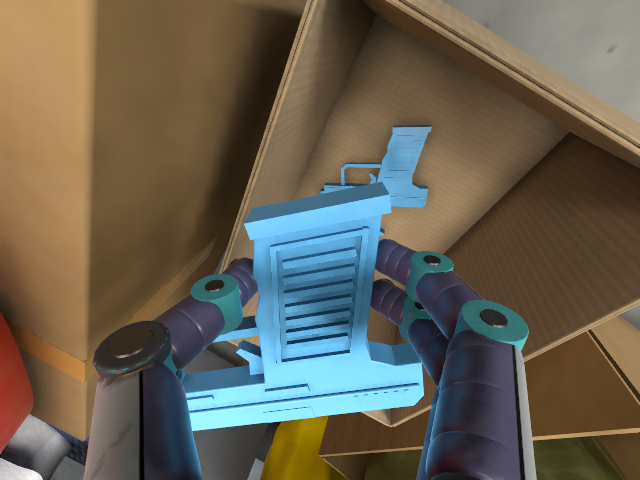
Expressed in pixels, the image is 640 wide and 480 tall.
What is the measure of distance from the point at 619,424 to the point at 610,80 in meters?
0.35

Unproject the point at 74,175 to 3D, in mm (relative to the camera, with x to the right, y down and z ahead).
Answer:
(-117, -31, 135)

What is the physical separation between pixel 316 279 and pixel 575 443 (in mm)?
470

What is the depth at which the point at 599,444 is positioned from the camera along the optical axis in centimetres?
41.3

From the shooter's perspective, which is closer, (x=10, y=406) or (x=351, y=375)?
(x=351, y=375)

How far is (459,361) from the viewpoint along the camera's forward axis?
0.198 ft

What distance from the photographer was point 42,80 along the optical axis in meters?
0.11

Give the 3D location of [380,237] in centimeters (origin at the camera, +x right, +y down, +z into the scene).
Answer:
(10.6, -0.4, 49.3)

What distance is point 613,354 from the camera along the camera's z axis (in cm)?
28.3

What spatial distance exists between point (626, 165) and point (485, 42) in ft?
0.71

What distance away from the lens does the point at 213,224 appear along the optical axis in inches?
15.54

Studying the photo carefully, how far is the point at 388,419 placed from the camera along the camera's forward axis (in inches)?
14.81

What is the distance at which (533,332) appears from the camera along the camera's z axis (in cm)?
25.0

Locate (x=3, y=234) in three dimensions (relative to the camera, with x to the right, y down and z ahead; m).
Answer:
(-0.204, -0.004, 0.181)

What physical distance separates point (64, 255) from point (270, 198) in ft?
0.59

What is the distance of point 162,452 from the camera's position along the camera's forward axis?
2.01 inches

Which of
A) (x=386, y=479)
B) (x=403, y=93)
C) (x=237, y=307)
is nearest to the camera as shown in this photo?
(x=237, y=307)

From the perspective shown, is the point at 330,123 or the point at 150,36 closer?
the point at 150,36

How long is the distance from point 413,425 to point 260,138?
0.46 m

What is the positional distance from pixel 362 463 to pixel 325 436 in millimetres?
110

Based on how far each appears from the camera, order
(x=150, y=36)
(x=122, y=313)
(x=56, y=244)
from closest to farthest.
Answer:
(x=150, y=36) → (x=56, y=244) → (x=122, y=313)

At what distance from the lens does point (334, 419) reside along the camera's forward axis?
24.90 inches

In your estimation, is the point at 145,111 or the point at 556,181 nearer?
the point at 145,111
